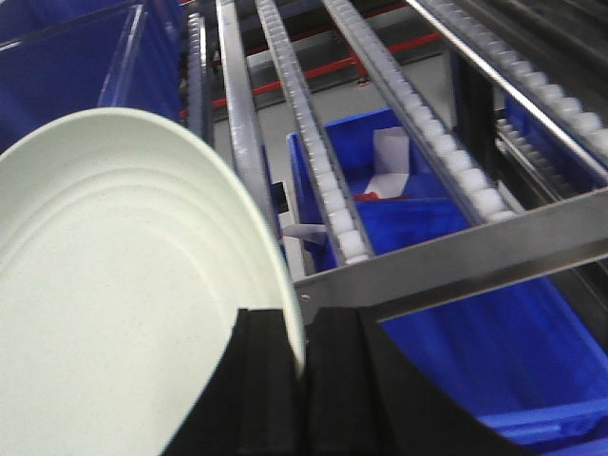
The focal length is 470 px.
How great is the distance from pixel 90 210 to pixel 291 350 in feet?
0.46

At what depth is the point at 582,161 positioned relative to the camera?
44.9 cm

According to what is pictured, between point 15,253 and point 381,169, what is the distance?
1206 millimetres

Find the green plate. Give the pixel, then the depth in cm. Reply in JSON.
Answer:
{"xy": [123, 295], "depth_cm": 19.1}

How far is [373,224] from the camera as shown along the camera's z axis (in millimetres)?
940

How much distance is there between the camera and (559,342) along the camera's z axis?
0.72 metres

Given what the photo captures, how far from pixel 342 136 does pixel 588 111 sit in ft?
3.04

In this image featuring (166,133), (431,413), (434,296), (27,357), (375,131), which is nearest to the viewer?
(431,413)

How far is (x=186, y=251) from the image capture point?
0.18 meters

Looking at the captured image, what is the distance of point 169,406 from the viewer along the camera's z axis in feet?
0.57

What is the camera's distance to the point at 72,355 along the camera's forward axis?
195mm

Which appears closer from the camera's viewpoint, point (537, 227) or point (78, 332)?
point (78, 332)

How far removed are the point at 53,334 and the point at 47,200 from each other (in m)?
0.06

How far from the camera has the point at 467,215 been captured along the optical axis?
490 mm

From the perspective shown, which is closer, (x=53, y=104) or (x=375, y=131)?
(x=53, y=104)

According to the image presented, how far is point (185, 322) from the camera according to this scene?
0.588 ft

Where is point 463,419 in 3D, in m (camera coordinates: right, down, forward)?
(0.024, 0.031, 0.072)

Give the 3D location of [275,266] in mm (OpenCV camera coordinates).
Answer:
(-7, 14, 125)
